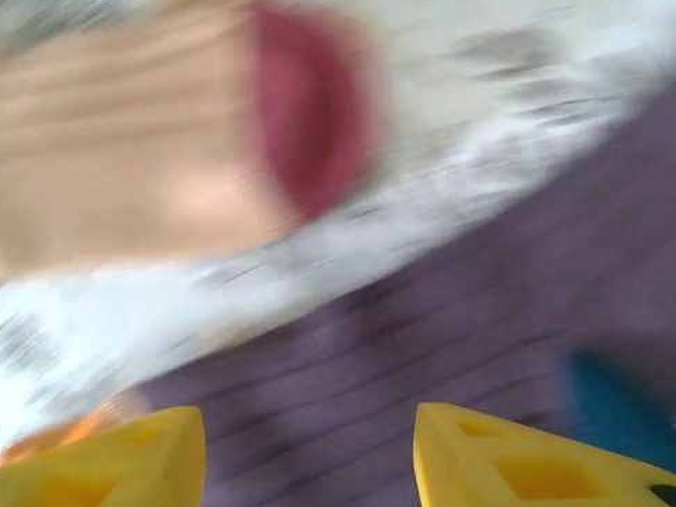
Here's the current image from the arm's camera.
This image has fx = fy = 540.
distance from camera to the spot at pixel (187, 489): 0.08 meters.
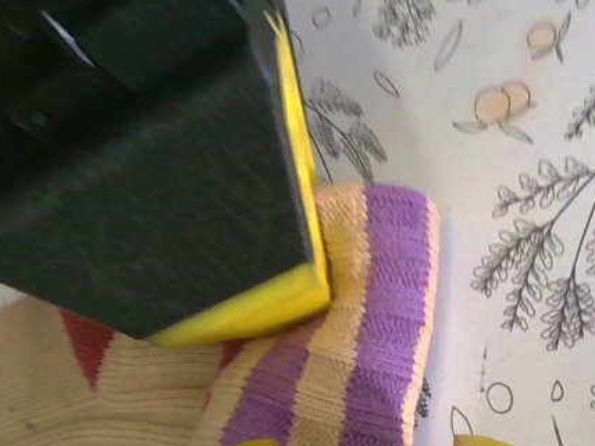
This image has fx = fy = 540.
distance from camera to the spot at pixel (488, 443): 0.08 meters.
